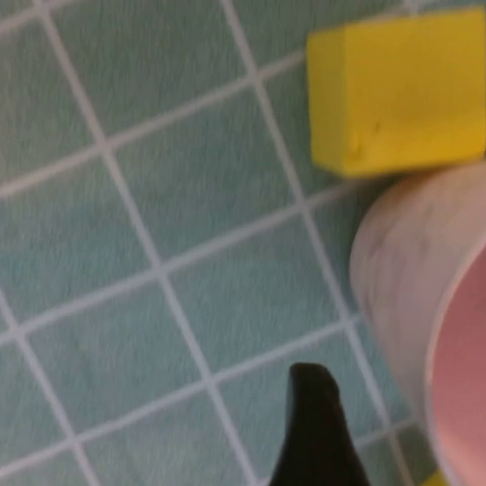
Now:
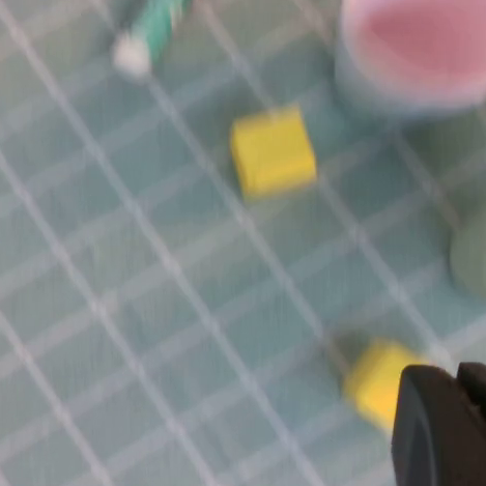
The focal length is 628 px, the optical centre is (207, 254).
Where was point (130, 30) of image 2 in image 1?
out of view
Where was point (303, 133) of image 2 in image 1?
[476, 69]
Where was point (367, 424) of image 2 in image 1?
out of view
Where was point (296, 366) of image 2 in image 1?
hidden
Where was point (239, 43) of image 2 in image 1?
out of view
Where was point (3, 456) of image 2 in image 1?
out of view
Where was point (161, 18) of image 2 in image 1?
out of view
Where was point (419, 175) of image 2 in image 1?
out of view
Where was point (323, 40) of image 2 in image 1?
out of view
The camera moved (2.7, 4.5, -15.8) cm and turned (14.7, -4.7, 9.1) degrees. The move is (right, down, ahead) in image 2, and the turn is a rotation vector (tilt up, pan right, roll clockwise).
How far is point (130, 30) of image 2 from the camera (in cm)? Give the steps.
Same point in image 1: out of view, so can't triangulate
Depth by eye ≈ 36.4 cm
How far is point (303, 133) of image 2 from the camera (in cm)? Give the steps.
Same point in image 1: (476, 69)
Lens distortion: small
Without the rotation = (476, 69) rotated by (-14.7, 4.7, -9.1) degrees = (504, 188)
Disparity in x = 504 - 303 = 201 px
Pixels from centre = 504 - 207 = 297 px
Depth = (focal length × move right - pixels from centre × move ahead) / disparity = (628 × 2.7 - 297 × (-15.8)) / 201 = (1695.6 - (-4692.6)) / 201 = 6388.2 / 201 = 31.8 cm
